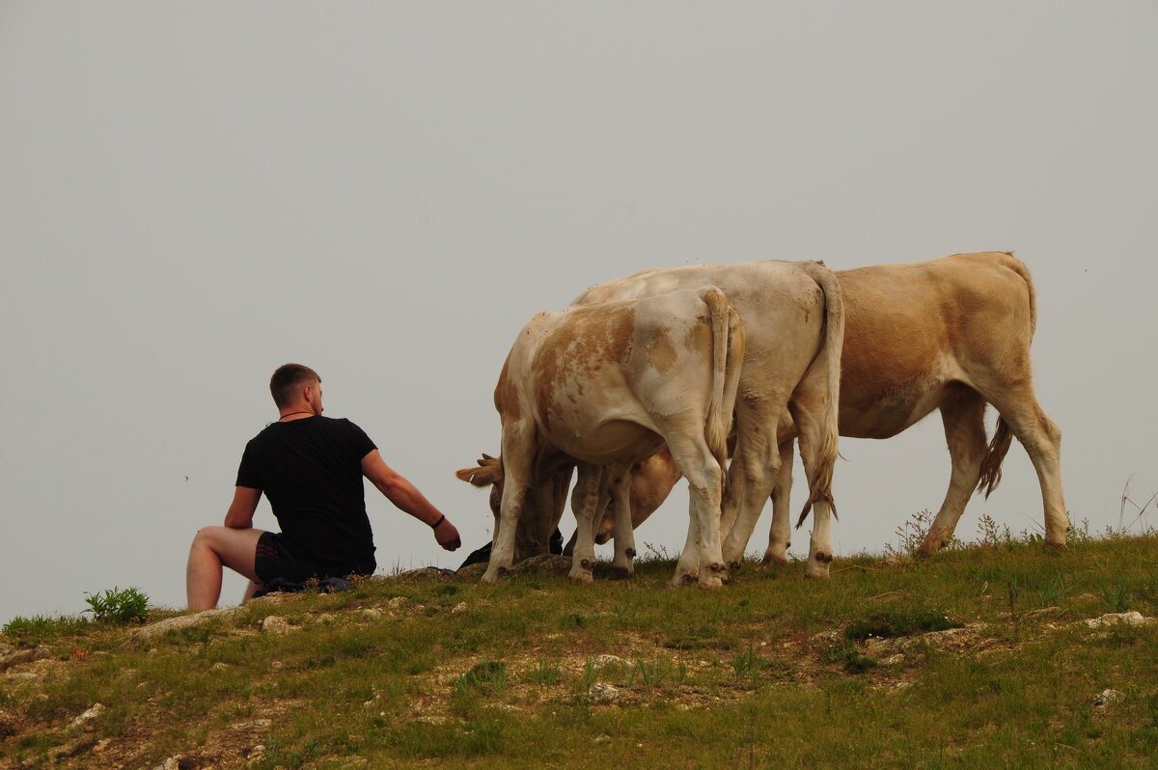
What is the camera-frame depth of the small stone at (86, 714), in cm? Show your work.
Opposite edges: (70, 727), (103, 705)
Physical size parallel to the image plane ≈ 24.8 cm
Size in pixels = √((103 − 70)² + (727 − 705)²) = 40 px
Focal length ≈ 2640 px
Distance from the camera = focal length × physical size ÷ size in pixels = 2640 × 24.8 ÷ 40 = 1636.8 cm
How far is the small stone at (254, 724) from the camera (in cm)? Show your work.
Opposite edges: (232, 725), (271, 723)
Physical size parallel to the image plane ≈ 23.6 cm
Size in pixels = √((271 − 232)² + (725 − 723)²) = 39 px
Distance from the camera = focal length × physical size ÷ size in pixels = 2640 × 23.6 ÷ 39 = 1597.5 cm
